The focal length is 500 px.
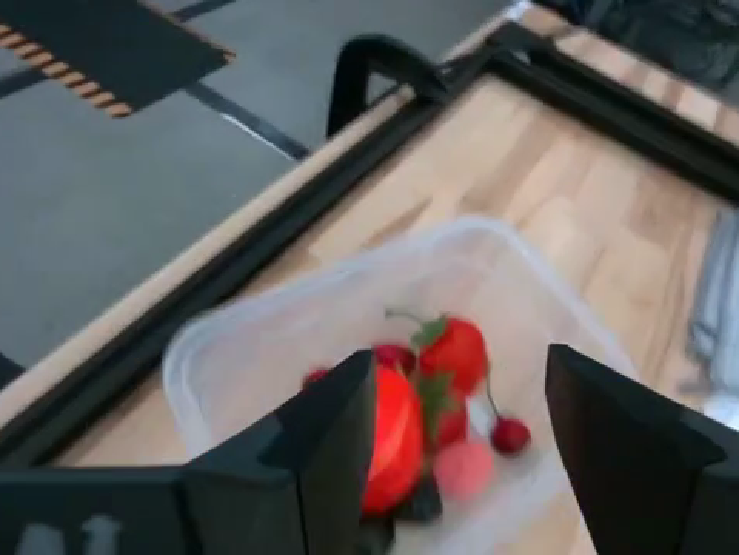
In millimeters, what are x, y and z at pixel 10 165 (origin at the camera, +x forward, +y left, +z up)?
(1399, 946, 295)

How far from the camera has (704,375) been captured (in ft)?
1.034

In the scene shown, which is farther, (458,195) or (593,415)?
(458,195)

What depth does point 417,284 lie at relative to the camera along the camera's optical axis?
26.4 centimetres

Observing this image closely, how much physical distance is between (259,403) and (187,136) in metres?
1.472

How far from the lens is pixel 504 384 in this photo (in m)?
0.294

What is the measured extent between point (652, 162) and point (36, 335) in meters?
1.221

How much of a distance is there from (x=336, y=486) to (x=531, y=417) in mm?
239

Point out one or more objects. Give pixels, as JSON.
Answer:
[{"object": "tupperware", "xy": [300, 347]}]

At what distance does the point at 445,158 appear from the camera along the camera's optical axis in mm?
409

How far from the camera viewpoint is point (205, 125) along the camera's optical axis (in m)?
1.607

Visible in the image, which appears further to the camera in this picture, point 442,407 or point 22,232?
point 22,232

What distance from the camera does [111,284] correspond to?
4.035ft

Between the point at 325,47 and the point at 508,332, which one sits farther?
the point at 325,47

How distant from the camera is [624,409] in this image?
7.1 centimetres

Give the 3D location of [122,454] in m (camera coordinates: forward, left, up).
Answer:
(0.244, 0.116, -0.083)

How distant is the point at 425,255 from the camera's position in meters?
0.246
